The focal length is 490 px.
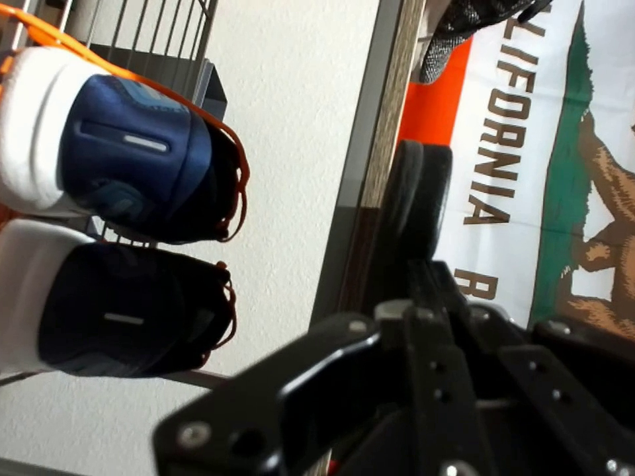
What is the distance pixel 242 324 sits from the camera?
3.030 feet

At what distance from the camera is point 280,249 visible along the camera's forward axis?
0.934 metres

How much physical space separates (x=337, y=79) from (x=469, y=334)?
0.920 meters

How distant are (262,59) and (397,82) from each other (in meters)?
0.774

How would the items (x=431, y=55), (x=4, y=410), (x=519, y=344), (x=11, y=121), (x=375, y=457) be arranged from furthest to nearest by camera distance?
(x=4, y=410)
(x=431, y=55)
(x=11, y=121)
(x=519, y=344)
(x=375, y=457)

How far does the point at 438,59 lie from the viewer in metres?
0.469

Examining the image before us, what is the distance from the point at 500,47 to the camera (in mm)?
948

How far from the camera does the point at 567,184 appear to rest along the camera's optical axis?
922mm

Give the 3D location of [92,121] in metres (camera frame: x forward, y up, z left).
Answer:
(0.246, 0.058, 0.111)

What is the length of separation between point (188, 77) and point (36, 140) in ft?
1.928

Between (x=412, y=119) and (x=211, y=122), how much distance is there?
2.125 ft

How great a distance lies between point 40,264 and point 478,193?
79.5 cm

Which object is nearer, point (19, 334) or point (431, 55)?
point (19, 334)

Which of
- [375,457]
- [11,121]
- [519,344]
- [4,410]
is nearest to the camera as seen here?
[375,457]

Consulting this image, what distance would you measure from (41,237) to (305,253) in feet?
2.193

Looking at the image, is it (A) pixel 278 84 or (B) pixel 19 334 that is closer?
(B) pixel 19 334

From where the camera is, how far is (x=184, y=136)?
259 mm

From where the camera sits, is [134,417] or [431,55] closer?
[431,55]

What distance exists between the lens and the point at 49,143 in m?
0.245

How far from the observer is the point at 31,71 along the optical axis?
0.248 metres

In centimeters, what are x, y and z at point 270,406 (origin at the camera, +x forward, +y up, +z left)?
(9.3, -3.2, 0.9)

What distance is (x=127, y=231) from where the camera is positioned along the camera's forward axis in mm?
323

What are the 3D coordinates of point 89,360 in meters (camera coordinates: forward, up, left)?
(0.275, -0.068, 0.127)
